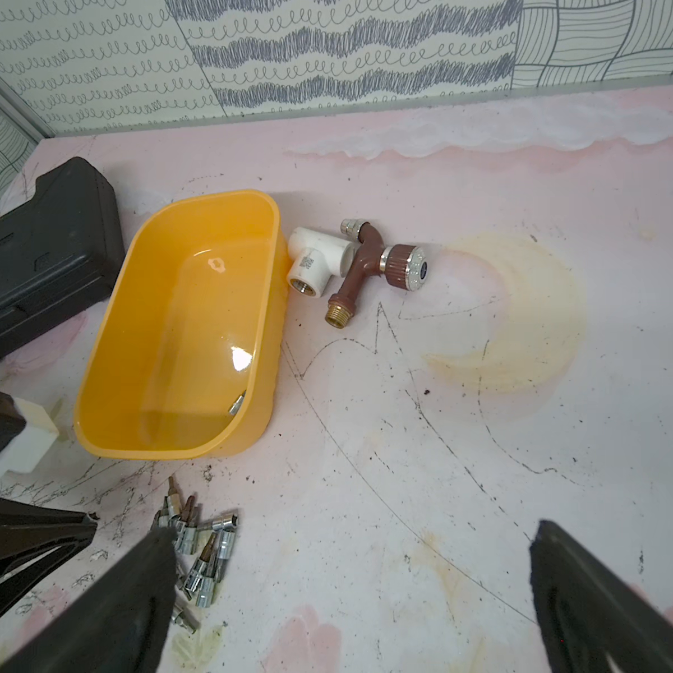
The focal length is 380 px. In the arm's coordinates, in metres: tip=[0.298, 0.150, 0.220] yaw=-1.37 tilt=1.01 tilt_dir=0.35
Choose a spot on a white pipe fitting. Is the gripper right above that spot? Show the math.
White pipe fitting: pixel (322, 253)
Going straight down, the gripper lands at: (413, 558)
Error right in the picture ≈ -0.067 m
Error up in the picture ≈ 0.237 m
Picture right, in the arm's axes = (cos(yaw), sin(yaw)) = (cos(-1.37), sin(-1.37)) = (0.199, -0.980)
Picture up, in the arm's axes = (-sin(yaw), cos(yaw)) = (0.980, 0.199)
Move = error right × picture right + error up × picture up = -0.067 × (0.199, -0.980) + 0.237 × (0.980, 0.199) = (0.219, 0.113) m
Goal = tip + move = (0.298, 0.150) + (0.219, 0.113) = (0.517, 0.263) m
Distance to move = √(0.219² + 0.113²) = 0.246 m
Lined up (within 0.02 m)? 0.246 ≥ 0.02, so no
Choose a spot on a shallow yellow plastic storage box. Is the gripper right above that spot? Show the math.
Shallow yellow plastic storage box: pixel (191, 330)
Going straight down, the gripper lands at: (413, 558)
Error right in the picture ≈ -0.219 m
Error up in the picture ≈ 0.194 m
Picture right, in the arm's axes = (cos(yaw), sin(yaw)) = (cos(-1.37), sin(-1.37)) = (0.199, -0.980)
Picture up, in the arm's axes = (-sin(yaw), cos(yaw)) = (0.980, 0.199)
Move = error right × picture right + error up × picture up = -0.219 × (0.199, -0.980) + 0.194 × (0.980, 0.199) = (0.147, 0.253) m
Goal = tip + move = (0.298, 0.150) + (0.147, 0.253) = (0.445, 0.403) m
Distance to move = √(0.147² + 0.253²) = 0.293 m
Lined up (within 0.02 m)? 0.293 ≥ 0.02, so no
